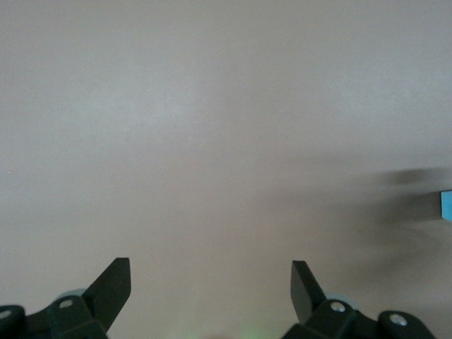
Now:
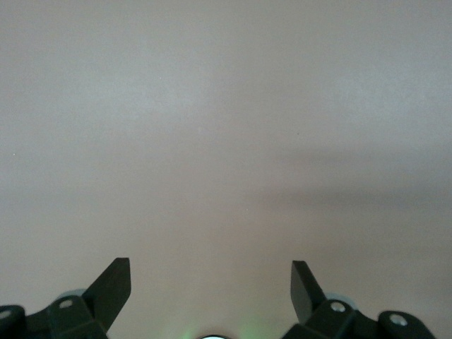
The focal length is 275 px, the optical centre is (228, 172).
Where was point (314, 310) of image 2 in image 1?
on the gripper
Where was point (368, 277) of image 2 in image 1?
[366, 276]
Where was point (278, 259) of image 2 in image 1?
[275, 263]
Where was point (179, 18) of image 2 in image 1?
[162, 31]
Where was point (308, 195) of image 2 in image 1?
[300, 197]
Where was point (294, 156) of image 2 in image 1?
[284, 159]
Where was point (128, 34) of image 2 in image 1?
[114, 49]
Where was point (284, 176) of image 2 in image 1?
[276, 180]
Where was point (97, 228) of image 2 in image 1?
[94, 241]
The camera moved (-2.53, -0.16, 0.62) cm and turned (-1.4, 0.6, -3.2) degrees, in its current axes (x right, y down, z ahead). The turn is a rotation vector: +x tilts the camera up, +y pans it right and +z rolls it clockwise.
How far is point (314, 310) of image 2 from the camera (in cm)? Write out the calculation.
In image 1: it moves with the camera, so can't triangulate
Depth by eye ≈ 11.2 cm
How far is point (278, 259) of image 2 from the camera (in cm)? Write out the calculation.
In image 1: (275, 263)
Lens distortion: small
Corrected for the turn = (275, 263) rotated by (1.4, -0.6, 3.2) degrees = (267, 258)
Shift in x = 267 - 278 = -11 px
Pixels from centre = 267 - 228 = 39 px
Depth = (focal length * move right - pixels from centre * move ahead) / shift = (275 * (-2.53) - 39 * 0.62) / (-11) = (-695.75 - 24.18) / (-11) = -719.93 / (-11) = 65.4 cm
